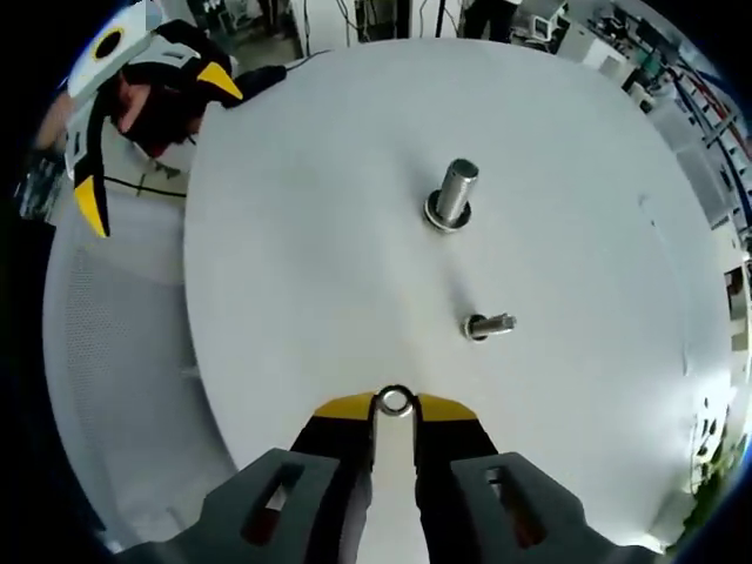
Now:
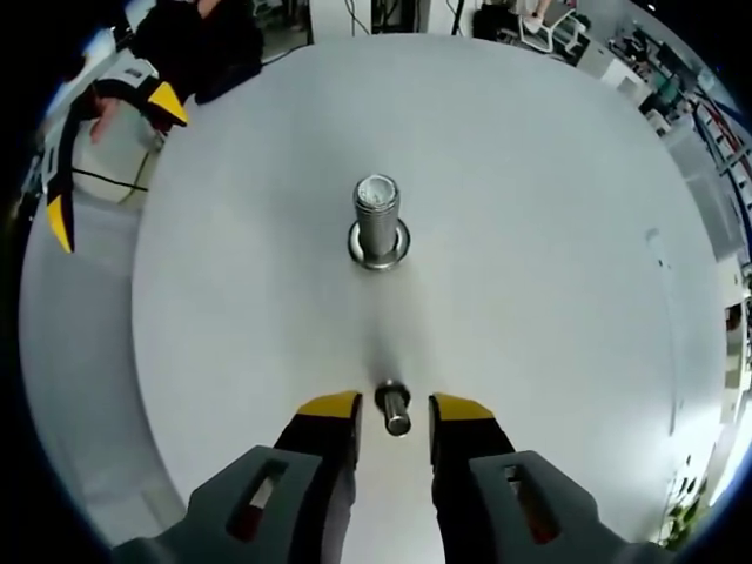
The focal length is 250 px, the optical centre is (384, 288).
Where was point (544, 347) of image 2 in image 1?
[570, 285]
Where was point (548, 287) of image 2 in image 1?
[565, 240]
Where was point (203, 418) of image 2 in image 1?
[289, 388]
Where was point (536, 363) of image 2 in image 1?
[567, 297]
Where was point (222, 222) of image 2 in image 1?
[293, 205]
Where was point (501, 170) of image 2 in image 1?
[517, 155]
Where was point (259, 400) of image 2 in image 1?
[354, 353]
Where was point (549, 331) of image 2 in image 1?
[571, 273]
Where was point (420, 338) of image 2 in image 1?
[483, 281]
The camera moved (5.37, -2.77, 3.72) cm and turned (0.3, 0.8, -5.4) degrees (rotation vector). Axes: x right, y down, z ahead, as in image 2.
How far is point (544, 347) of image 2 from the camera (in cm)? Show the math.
In image 1: (570, 285)
Lens distortion: too large to triangulate
Depth by eye ≈ 14.7 cm
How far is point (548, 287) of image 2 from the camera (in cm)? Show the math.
In image 1: (565, 240)
Lens distortion: too large to triangulate
Depth by eye ≈ 15.7 cm
